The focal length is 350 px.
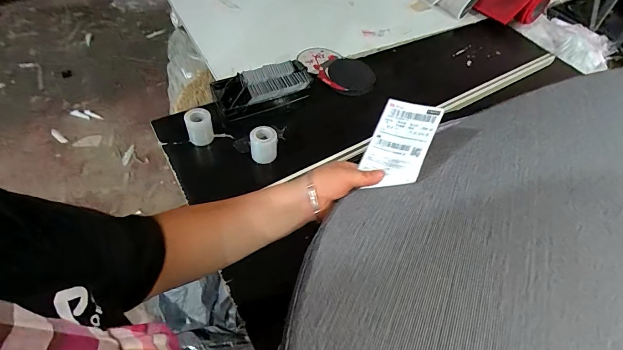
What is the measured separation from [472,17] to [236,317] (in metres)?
1.344

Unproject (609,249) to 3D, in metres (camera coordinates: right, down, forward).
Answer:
(0.284, 0.071, 0.330)

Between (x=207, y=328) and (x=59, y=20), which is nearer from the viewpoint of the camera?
(x=207, y=328)

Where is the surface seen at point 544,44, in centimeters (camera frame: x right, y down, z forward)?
(86.1, -48.3, 127.7)

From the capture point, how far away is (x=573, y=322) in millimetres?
280

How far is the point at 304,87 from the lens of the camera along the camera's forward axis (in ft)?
2.667

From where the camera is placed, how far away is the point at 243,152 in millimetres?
778

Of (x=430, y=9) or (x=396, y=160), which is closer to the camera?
(x=396, y=160)

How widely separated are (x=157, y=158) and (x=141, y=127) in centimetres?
27.4

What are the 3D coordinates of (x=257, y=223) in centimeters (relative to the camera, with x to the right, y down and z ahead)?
(-6.3, 5.7, 40.7)

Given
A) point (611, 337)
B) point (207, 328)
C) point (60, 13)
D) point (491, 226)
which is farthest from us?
point (60, 13)

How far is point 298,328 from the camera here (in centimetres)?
28.9

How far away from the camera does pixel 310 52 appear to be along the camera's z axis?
101.4 cm

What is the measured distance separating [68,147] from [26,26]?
102.3cm

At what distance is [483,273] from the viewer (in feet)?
1.021

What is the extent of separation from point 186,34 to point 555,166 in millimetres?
1271

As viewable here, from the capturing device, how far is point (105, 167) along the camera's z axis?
5.110ft

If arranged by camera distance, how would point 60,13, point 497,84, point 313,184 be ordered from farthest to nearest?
point 60,13
point 497,84
point 313,184

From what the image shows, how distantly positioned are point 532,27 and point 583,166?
3.561 ft

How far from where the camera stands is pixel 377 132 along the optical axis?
0.459m

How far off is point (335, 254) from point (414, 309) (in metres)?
0.091

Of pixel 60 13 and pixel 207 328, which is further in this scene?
pixel 60 13

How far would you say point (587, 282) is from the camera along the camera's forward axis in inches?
11.98
